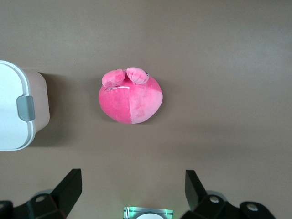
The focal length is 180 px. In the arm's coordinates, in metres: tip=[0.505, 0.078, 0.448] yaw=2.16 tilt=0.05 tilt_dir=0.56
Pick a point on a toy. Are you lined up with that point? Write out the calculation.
Toy: at (131, 97)
Where the gripper would land: (142, 111)
Error right in the image ≈ -0.026 m
Error up in the image ≈ 0.040 m
Image right, in the arm's axes = (cos(yaw), sin(yaw)) = (cos(2.16), sin(2.16)) = (-0.556, 0.831)
Image up, in the arm's axes = (-sin(yaw), cos(yaw)) = (-0.831, -0.556)
Move = error right × image right + error up × image up = -0.026 × (-0.556, 0.831) + 0.040 × (-0.831, -0.556) = (-0.019, -0.044) m
Goal = tip + move = (0.505, 0.078) + (-0.019, -0.044) = (0.486, 0.034) m
Distance to move = √((-0.019)² + (-0.044)²) = 0.048 m
Lined up (within 0.02 m)? 0.048 ≥ 0.02, so no
